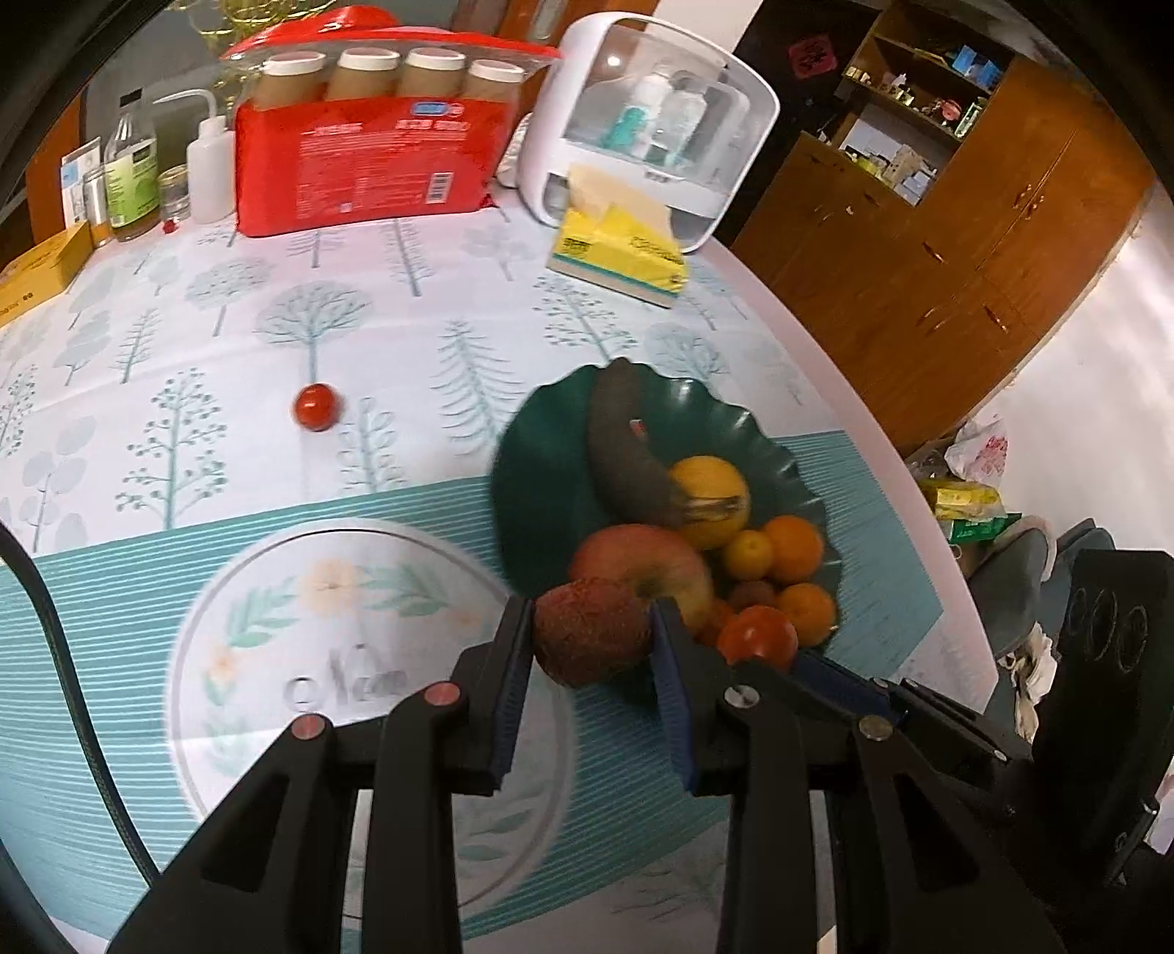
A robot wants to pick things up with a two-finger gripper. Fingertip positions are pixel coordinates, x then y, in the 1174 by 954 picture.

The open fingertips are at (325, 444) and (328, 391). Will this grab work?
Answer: Yes

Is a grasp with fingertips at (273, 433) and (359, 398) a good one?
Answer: Yes

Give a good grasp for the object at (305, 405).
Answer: [[266, 426], [368, 407]]

